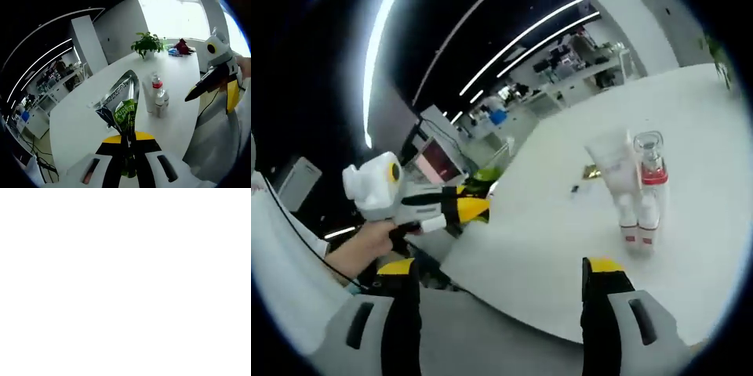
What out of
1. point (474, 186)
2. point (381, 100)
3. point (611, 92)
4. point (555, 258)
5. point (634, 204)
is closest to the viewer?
point (634, 204)

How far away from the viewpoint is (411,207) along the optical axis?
197mm

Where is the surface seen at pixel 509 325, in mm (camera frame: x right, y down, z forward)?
(21, 259, 236)

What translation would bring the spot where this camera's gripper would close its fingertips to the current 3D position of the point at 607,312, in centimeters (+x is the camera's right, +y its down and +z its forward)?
(3.8, 0.1, -8.0)

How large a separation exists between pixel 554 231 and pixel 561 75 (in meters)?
3.92

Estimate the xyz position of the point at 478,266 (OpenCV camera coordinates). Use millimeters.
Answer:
(-61, 224, 439)

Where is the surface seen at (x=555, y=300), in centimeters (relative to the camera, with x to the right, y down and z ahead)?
(9.6, 19.1, 22.6)

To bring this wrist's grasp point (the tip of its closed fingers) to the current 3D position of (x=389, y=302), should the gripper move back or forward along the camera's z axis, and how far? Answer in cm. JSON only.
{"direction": "back", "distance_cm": 7.3}

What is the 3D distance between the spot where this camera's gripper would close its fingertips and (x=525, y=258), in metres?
0.25

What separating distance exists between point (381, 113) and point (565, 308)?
958 mm

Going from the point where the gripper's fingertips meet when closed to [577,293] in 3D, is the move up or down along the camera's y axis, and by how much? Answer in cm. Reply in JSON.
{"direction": "down", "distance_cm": 11.6}

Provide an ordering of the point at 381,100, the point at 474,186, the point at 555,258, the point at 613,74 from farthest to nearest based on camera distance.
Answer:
the point at 613,74 > the point at 381,100 > the point at 555,258 > the point at 474,186

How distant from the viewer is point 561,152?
0.61 m

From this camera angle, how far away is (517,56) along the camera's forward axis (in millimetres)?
3993

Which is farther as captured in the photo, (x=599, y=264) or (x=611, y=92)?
(x=611, y=92)

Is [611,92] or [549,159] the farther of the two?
[611,92]

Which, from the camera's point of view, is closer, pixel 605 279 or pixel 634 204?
pixel 605 279

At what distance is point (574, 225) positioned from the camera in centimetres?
32.6

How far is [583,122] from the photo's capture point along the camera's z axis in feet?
2.17

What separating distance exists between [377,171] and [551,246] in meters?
0.34

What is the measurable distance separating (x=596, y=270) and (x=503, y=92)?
18.881ft

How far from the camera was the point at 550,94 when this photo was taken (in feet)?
5.40

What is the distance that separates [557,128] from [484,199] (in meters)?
0.79

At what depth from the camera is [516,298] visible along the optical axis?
0.28 m

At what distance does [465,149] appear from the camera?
396.0cm

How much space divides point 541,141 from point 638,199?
2.487ft

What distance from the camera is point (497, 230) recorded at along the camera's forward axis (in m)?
0.52
